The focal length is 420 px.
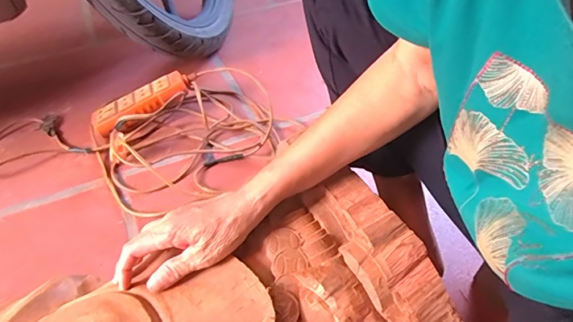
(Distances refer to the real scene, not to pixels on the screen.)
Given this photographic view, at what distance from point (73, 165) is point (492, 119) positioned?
749 millimetres

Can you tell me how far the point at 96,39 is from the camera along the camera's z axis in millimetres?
1165

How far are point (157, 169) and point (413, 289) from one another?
1.718ft

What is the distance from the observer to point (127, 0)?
78.9cm

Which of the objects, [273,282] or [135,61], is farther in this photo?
[135,61]

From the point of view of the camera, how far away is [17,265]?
643 millimetres

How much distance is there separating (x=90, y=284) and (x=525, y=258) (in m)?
0.436

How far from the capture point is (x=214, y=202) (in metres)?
0.419

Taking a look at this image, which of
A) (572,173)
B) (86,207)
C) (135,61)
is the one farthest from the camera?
(135,61)

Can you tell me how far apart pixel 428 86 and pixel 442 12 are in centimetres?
12.8

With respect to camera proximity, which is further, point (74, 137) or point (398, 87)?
point (74, 137)

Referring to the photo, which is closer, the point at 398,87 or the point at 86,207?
the point at 398,87

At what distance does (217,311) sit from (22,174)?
0.577 metres

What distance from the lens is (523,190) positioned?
0.269 metres

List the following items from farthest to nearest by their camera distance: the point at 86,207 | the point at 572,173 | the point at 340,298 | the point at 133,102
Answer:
1. the point at 133,102
2. the point at 86,207
3. the point at 340,298
4. the point at 572,173

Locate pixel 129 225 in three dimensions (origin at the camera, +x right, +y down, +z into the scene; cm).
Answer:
(-25.8, 10.5, 70.0)

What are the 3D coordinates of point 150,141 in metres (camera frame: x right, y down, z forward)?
(-0.266, -0.038, 0.832)

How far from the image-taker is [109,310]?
1.292ft

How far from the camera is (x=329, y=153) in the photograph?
1.371ft

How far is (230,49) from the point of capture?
42.32 inches

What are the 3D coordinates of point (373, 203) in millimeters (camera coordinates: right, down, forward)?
(91, 44, 440)

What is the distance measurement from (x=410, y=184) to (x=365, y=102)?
0.709 ft

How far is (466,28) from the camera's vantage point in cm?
26.8
